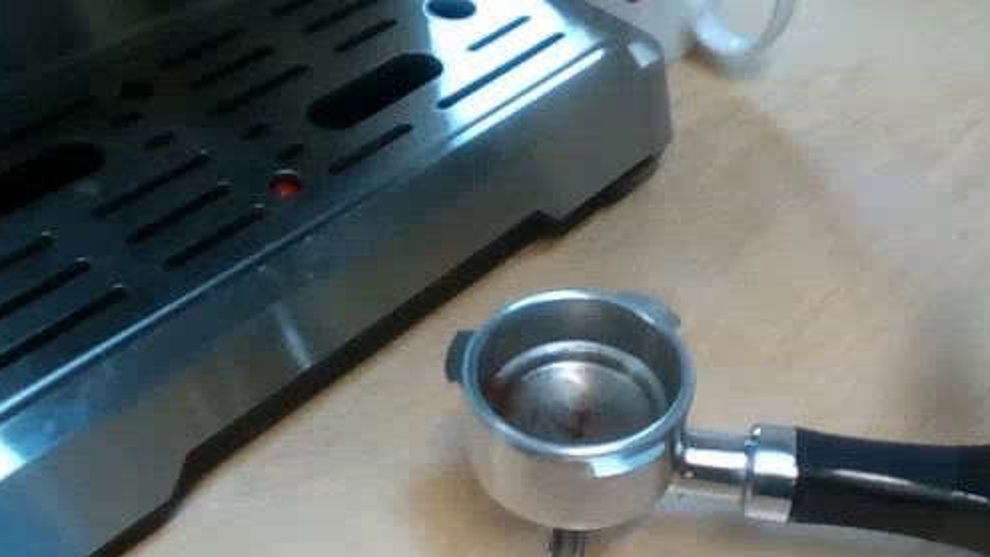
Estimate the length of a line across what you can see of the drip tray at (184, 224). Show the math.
Actual span ≈ 13.1 cm
Opposite edges: (78, 60), (314, 384)
Apparent span = √((314 − 78)² + (384 − 60)²) = 401 px
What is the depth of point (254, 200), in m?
0.360
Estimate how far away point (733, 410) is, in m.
0.399
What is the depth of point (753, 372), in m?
0.412
